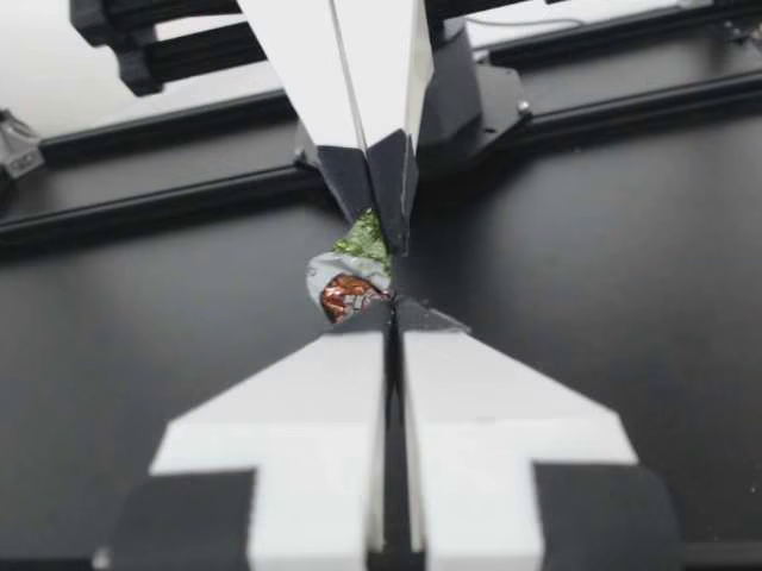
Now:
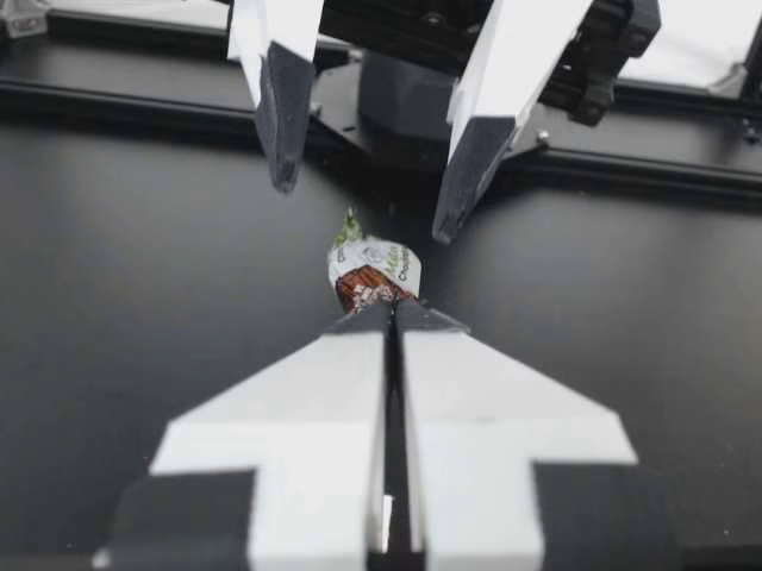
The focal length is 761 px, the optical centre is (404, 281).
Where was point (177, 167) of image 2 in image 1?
[188, 249]
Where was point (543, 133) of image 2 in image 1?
[523, 104]
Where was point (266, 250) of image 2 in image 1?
[286, 302]
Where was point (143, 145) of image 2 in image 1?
[152, 239]
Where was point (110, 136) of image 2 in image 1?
[120, 240]
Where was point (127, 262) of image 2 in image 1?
[161, 354]
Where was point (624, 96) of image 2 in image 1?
[606, 39]
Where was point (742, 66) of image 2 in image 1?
out of view
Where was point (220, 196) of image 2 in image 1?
[233, 264]
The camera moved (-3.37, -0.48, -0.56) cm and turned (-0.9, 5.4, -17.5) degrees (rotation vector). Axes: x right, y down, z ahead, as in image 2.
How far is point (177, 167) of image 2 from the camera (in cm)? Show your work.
In image 1: (188, 249)
Lens distortion: small
Corrected for the turn = (188, 249) rotated by (0.9, -5.4, 17.5) degrees = (131, 159)
Disparity in x = 131 − 177 = -46 px
Pixels from centre = 131 − 404 = -273 px
Depth = (focal length × move right − pixels from centre × move ahead) ÷ disparity = (761 × (-3.37) − (-273) × (-0.56)) ÷ (-46) = (-2564.57 − 152.88) ÷ (-46) = -2717.45 ÷ (-46) = 59.1 cm
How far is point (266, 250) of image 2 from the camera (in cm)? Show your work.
In image 1: (286, 302)
Lens distortion: small
Corrected for the turn = (286, 302) rotated by (0.9, -5.4, 17.5) degrees = (213, 242)
Disparity in x = 213 − 266 = -53 px
Pixels from centre = 213 − 404 = -191 px
Depth = (focal length × move right − pixels from centre × move ahead) ÷ disparity = (761 × (-3.37) − (-191) × (-0.56)) ÷ (-53) = (-2564.57 − 106.96) ÷ (-53) = -2671.53 ÷ (-53) = 50.4 cm
